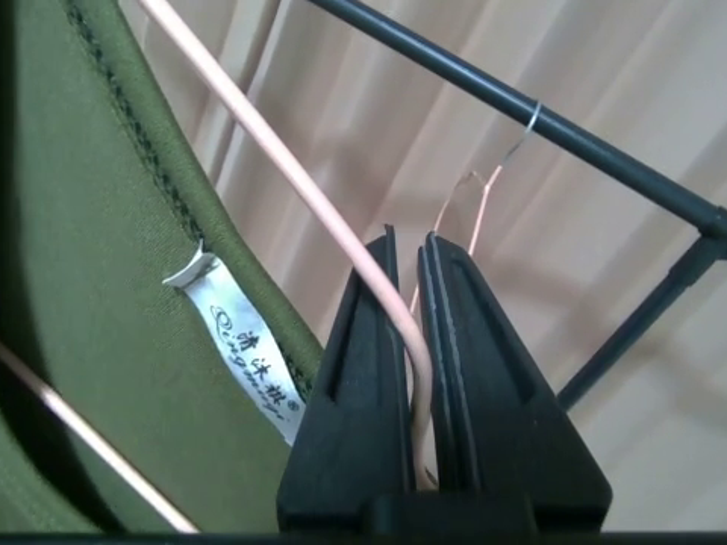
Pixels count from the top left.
In this image, the depth of the point at [579, 82] is roughly 0.552 meters.
Depth-wise, the point at [567, 226] exceeds the point at [688, 49] by 0.131 meters.
From the viewpoint of this photo, the point at [338, 108] is 0.650 meters away.
The camera sees the point at [647, 339] at a depth of 0.668 meters.
Measured from the camera, the point at [312, 150] is 0.689 meters away.
The point at [638, 491] is at a depth of 0.776 meters.
